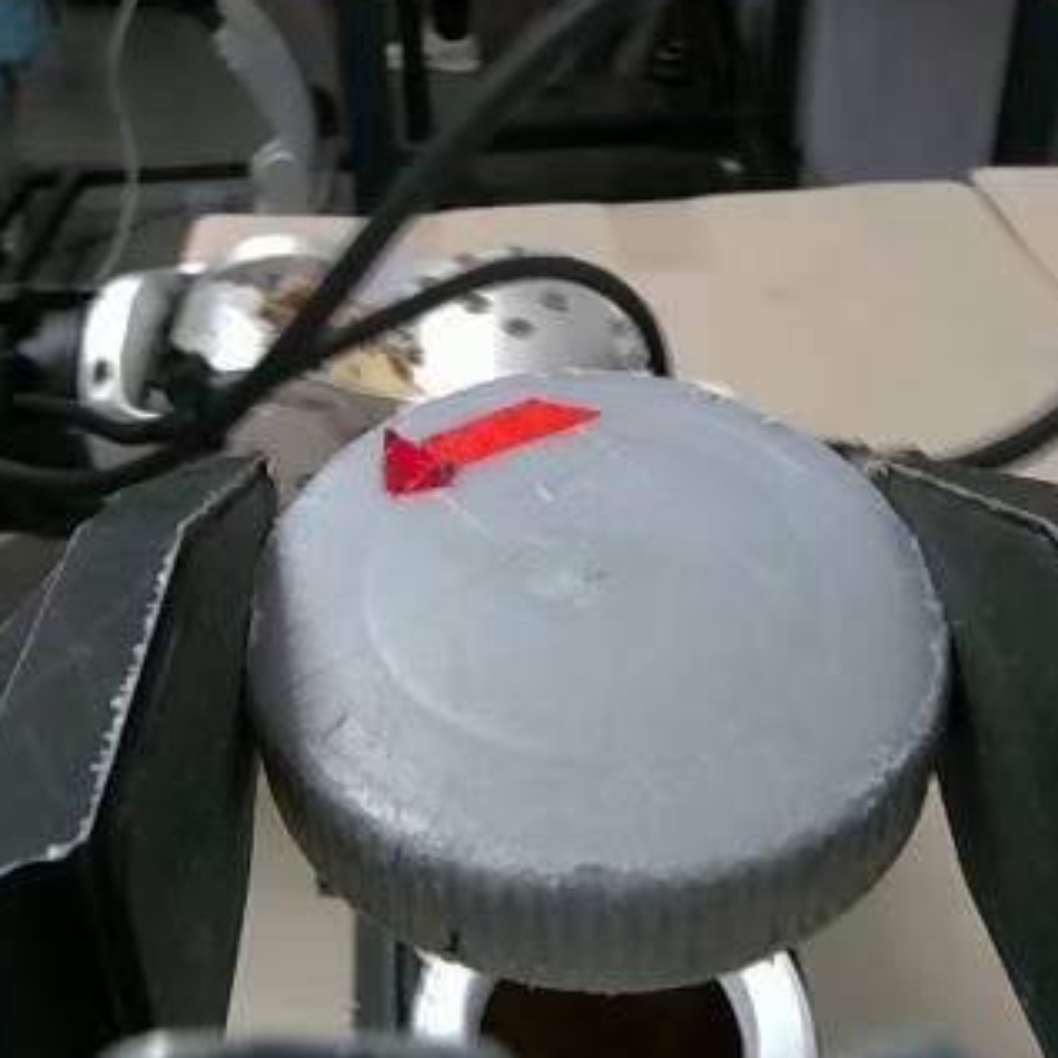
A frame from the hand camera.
Looking at the picture, what's the actual width of the round grey ribbed cap? Use a full sentence.
=> The real-world width of the round grey ribbed cap is close to 0.044 m.
